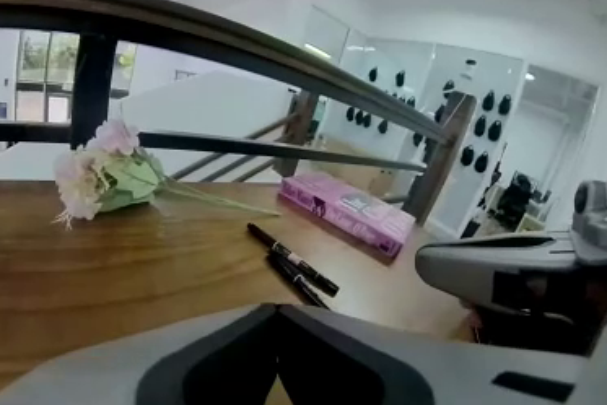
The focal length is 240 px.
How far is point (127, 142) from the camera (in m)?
0.264
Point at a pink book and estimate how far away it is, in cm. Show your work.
Location: (365, 217)
Edge pixels: (293, 177), (406, 239)
Span in pixels = √((406 − 293)² + (239 − 177)²) = 129 px
True span ≈ 23.4 cm
Distance from the camera = focal length × true span / span in pixels = 240 × 23.4 / 129 = 43.5 cm
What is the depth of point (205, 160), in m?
2.064
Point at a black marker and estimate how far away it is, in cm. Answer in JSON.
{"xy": [257, 231], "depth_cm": 31.8}
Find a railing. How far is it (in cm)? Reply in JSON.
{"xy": [104, 15], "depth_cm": 27.6}
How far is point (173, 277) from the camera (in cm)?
21.4
